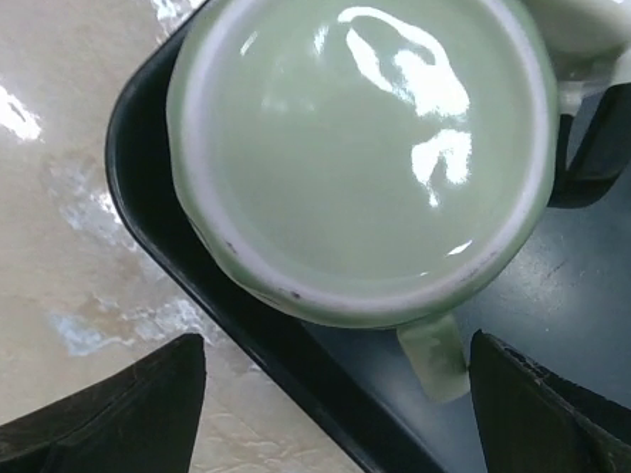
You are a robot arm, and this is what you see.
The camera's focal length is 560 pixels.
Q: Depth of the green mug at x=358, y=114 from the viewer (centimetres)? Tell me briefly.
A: From where the picture was taken, the green mug at x=358, y=114 is about 10.8 cm away.
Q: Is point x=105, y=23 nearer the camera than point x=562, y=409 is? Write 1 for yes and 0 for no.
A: 0
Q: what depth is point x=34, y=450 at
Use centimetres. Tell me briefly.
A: The range from the camera to point x=34, y=450 is 7.2 cm.
